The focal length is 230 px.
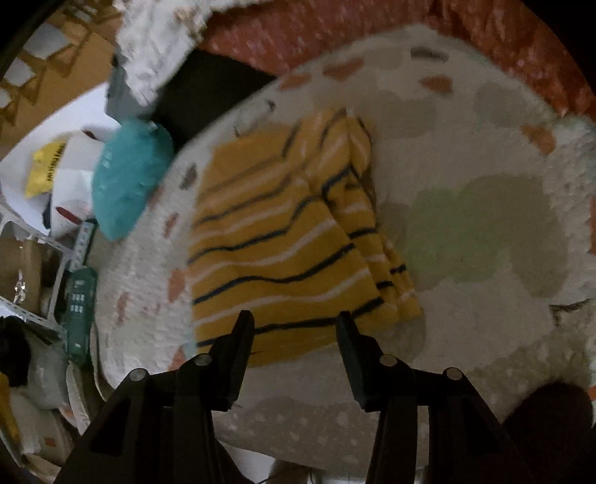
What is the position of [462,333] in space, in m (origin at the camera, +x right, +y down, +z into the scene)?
(0.128, 0.059, 0.133)

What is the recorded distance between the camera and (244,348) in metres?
0.095

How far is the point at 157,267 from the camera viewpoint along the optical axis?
0.404 m

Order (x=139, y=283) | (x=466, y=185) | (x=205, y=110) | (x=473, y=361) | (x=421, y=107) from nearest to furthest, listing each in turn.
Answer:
(x=473, y=361)
(x=466, y=185)
(x=421, y=107)
(x=139, y=283)
(x=205, y=110)

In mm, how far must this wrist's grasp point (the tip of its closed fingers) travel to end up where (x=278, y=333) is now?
39

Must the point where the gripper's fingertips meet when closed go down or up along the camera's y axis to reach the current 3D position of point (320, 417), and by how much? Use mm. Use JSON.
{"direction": "down", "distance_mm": 106}

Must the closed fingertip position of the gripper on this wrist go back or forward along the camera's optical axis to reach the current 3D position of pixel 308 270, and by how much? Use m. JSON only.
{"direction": "forward", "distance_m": 0.033}

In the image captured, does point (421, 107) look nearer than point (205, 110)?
Yes

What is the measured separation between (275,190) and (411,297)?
14.3cm

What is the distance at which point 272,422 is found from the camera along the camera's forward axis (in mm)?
189

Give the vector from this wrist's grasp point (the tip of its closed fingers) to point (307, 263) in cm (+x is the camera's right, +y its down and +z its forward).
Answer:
(0.9, -3.2, 3.5)

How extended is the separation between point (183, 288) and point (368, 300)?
287mm

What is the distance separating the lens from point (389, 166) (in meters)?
0.216

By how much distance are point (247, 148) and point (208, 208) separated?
9.5 centimetres

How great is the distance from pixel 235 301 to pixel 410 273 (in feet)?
0.475

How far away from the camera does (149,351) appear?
323mm

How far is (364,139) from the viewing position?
210mm

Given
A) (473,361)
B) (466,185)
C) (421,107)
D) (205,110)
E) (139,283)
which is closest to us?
(473,361)

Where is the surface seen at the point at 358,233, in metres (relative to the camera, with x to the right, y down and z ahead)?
(0.045, -0.016, 0.158)

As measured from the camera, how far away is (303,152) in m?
0.198

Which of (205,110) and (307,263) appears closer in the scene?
(307,263)

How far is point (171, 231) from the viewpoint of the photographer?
1.385 feet

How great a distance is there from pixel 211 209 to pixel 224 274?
8.4cm

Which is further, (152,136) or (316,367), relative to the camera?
(152,136)

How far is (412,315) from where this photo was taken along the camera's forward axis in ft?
0.478

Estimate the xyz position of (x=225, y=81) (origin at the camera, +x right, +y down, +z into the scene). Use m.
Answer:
(-0.175, -0.446, 0.442)

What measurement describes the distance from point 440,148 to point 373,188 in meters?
0.095
